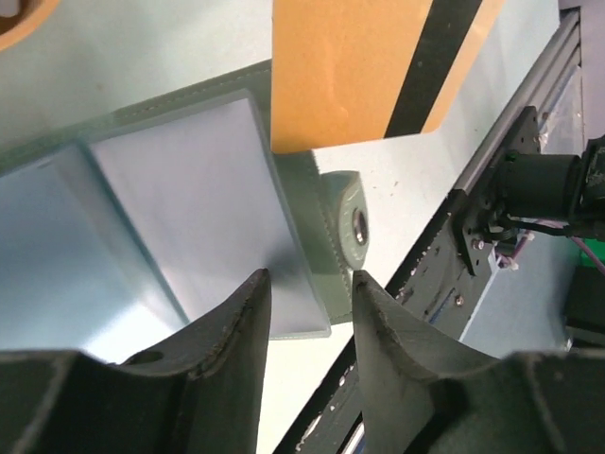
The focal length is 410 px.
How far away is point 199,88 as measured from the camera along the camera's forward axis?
0.12m

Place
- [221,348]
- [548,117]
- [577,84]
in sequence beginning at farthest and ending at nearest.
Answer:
[577,84] → [548,117] → [221,348]

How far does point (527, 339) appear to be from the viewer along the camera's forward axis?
54.7cm

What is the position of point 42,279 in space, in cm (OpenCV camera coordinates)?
(-8.4, 1.7, 13.2)

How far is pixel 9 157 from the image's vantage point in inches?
5.16

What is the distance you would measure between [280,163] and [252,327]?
47 millimetres

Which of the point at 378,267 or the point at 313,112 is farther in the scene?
the point at 378,267

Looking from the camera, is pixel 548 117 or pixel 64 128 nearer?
pixel 64 128

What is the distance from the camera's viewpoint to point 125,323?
15.2 centimetres

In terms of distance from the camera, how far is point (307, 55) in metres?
0.09

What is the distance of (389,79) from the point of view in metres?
0.10

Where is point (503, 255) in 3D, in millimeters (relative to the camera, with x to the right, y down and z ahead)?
(218, 31, 432)

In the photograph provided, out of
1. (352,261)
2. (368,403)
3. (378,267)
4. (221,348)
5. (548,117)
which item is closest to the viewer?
(221,348)

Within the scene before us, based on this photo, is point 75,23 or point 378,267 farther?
point 378,267

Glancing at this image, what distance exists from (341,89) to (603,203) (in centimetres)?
31.4

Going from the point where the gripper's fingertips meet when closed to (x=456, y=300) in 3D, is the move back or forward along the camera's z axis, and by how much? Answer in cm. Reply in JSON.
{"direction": "forward", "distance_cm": 21.6}

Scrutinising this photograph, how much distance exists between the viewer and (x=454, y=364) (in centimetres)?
6.7

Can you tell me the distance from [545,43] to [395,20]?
48.4 cm

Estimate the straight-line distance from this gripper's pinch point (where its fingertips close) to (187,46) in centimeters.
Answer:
10.6

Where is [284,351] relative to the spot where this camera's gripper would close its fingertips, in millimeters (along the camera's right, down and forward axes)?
(-13, 52, 80)

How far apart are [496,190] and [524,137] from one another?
8.5 centimetres

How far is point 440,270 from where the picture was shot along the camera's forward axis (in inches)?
13.49

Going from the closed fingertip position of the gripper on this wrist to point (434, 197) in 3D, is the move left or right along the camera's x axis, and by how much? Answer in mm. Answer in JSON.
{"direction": "right", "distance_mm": 103}

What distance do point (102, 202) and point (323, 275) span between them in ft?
0.27

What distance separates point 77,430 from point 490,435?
38 millimetres

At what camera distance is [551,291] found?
604 millimetres

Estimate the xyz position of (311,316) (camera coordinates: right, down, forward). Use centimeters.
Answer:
(0.3, 3.1, 14.1)
